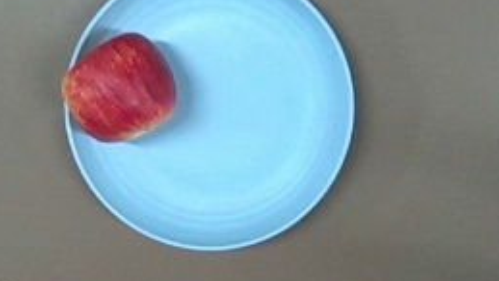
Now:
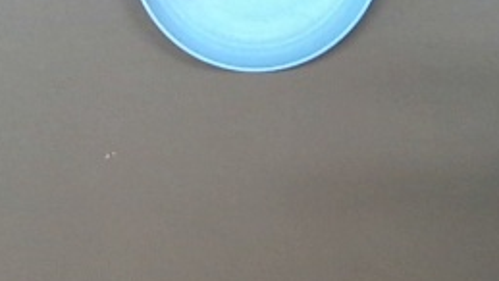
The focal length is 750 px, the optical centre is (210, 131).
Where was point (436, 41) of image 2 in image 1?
[382, 260]
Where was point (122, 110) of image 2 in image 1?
[24, 242]
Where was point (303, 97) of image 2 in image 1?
out of view
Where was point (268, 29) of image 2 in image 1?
[200, 201]
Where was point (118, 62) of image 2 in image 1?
[32, 191]
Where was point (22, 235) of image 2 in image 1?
out of view
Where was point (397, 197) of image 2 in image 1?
out of view
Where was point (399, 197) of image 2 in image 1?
out of view
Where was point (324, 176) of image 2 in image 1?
out of view
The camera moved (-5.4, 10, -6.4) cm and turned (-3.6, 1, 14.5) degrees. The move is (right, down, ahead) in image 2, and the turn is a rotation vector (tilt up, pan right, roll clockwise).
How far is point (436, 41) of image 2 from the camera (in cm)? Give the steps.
Same point in image 1: (382, 260)
Lens distortion: small
Without the rotation = (382, 260) rotated by (3.6, -1, -14.5) degrees = (388, 167)
Shift in y = 167 - 41 = 126 px
Pixels from centre = 167 - 131 = 36 px
Depth = (focal length · move down - pixels from centre · move ahead) / shift = (750 · 10 - 36 · (-6.4)) / 126 = (7500 - (-230.4)) / 126 = 7730.4 / 126 = 61.4 cm
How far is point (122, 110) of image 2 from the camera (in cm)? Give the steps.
Same point in image 1: (24, 242)
Lens distortion: small
Without the rotation = (24, 242) rotated by (3.6, -1, -14.5) degrees = (40, 239)
Shift in y = 239 - 110 = 129 px
Pixels from centre = 239 - 131 = 108 px
Depth = (focal length · move down - pixels from centre · move ahead) / shift = (750 · 10 - 108 · (-6.4)) / 129 = (7500 - (-691.2)) / 129 = 8191.2 / 129 = 63.5 cm
